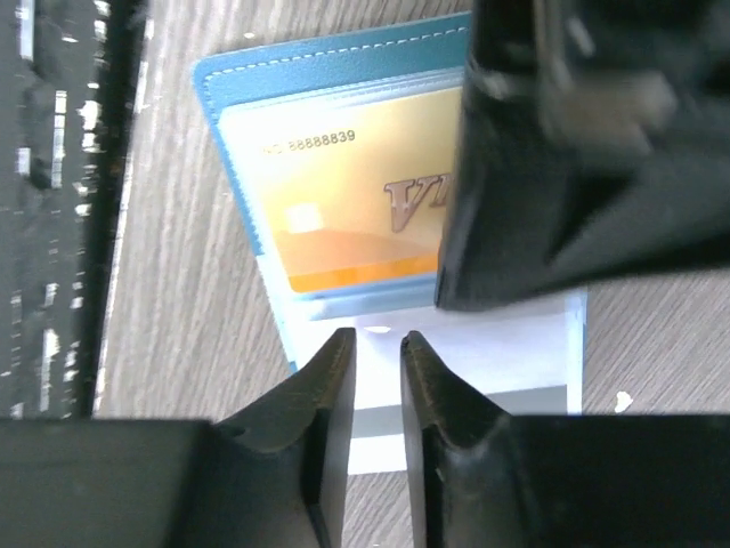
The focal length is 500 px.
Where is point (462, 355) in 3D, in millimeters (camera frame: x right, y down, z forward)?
(32, 27, 161)

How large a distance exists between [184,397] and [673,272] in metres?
0.169

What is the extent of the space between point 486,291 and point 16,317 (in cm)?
16.0

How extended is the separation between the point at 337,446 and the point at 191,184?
96mm

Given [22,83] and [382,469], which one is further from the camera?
[382,469]

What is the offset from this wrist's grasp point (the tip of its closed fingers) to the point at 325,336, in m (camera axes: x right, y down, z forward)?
(-0.016, 0.000, 0.013)

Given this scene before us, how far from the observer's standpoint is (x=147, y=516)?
30 mm

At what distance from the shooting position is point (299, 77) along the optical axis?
124 millimetres

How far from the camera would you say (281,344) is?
0.177 metres

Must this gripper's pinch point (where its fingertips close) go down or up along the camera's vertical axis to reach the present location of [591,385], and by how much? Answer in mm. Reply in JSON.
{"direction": "down", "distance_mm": 22}

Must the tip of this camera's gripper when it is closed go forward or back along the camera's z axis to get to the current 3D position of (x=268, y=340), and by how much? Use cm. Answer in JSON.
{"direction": "forward", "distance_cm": 2.7}

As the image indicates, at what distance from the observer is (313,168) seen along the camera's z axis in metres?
0.133

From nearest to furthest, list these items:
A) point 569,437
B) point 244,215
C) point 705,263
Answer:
point 569,437, point 705,263, point 244,215

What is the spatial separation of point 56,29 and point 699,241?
15.7 cm

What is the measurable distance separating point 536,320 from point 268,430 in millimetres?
105

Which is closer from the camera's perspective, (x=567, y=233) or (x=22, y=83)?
(x=567, y=233)

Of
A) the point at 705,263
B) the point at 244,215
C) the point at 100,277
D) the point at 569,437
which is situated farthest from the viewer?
the point at 100,277

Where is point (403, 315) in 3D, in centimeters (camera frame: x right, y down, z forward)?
(1.2, 1.3, 15.7)

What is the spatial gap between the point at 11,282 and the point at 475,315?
0.501 feet

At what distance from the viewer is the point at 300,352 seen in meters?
0.168

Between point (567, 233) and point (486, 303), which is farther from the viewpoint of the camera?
point (486, 303)

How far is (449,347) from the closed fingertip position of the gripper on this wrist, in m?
0.027

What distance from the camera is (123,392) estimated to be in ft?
0.623

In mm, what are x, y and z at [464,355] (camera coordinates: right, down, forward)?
(33, 27, 161)

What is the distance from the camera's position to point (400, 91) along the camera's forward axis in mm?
123

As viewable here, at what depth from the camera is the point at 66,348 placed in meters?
0.180

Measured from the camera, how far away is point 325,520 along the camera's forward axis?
0.073 meters
